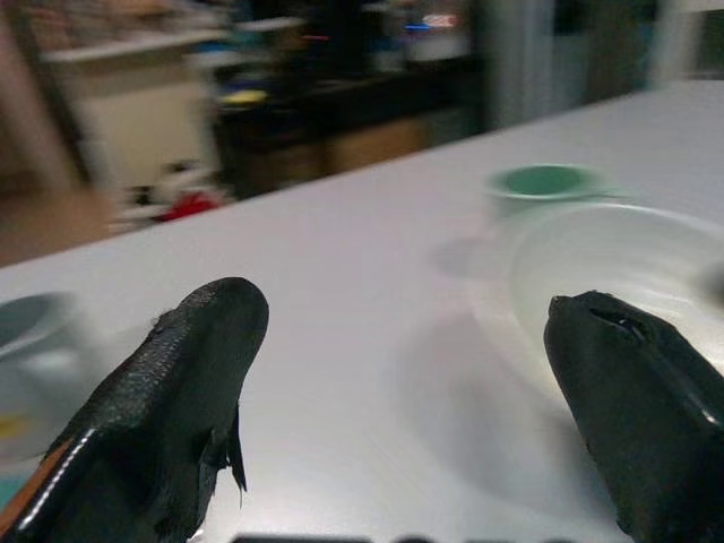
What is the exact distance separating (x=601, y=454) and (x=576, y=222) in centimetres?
21.4

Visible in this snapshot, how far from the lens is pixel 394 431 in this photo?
0.256 metres

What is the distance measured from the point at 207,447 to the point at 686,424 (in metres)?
0.068

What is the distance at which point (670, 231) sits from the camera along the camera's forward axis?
25.8 cm

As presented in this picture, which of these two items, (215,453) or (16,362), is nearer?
(215,453)

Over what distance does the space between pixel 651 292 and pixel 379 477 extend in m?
0.186

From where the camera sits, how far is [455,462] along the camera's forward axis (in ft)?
0.770

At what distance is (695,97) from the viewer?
89.7cm

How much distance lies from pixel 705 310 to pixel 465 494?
0.539ft

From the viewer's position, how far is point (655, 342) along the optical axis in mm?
71

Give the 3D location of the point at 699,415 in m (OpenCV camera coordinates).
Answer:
(0.044, 0.019, 0.060)

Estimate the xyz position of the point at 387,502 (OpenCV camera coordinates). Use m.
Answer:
(0.011, 0.113, 0.222)

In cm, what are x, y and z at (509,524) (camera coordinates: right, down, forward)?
(6.5, 11.4, 20.5)

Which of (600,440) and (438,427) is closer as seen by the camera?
(600,440)

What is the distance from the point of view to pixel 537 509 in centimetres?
20.9

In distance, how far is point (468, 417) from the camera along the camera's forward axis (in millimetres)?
256

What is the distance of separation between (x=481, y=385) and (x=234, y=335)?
0.220 m

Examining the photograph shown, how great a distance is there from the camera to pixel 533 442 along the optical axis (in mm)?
237

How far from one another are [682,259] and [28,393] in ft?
1.234

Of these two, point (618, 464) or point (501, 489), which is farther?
point (501, 489)

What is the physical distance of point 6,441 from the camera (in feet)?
0.842
